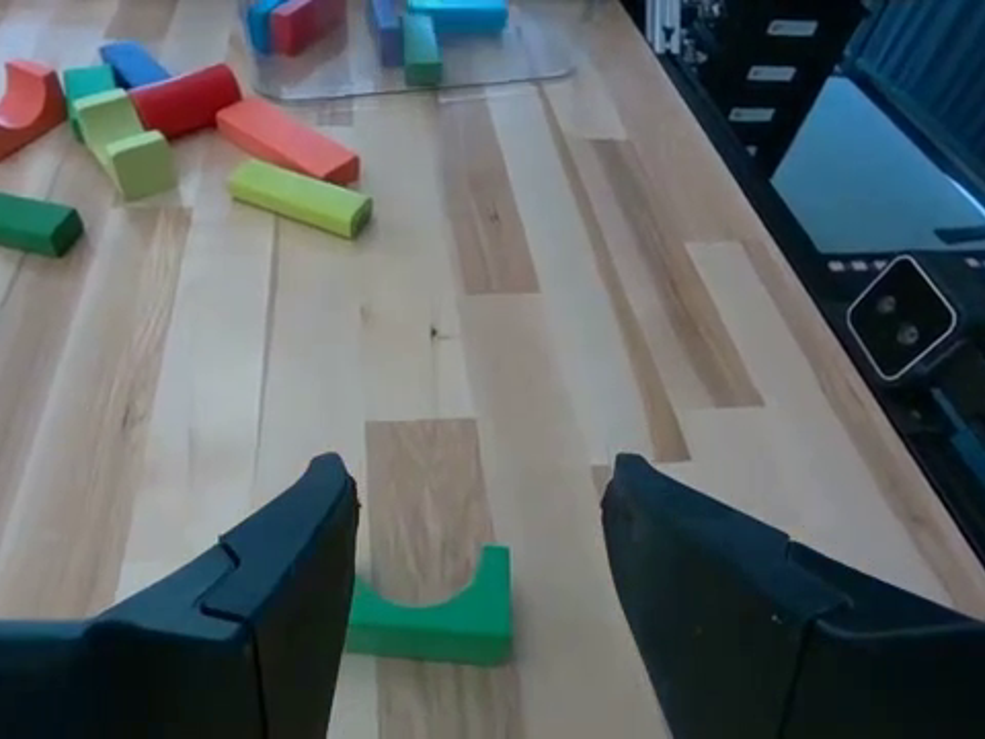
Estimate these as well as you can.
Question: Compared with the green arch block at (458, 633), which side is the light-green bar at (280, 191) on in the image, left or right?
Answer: Left.

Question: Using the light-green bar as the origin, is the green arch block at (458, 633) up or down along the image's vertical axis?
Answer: Down.

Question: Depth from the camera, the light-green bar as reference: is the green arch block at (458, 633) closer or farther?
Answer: Closer.

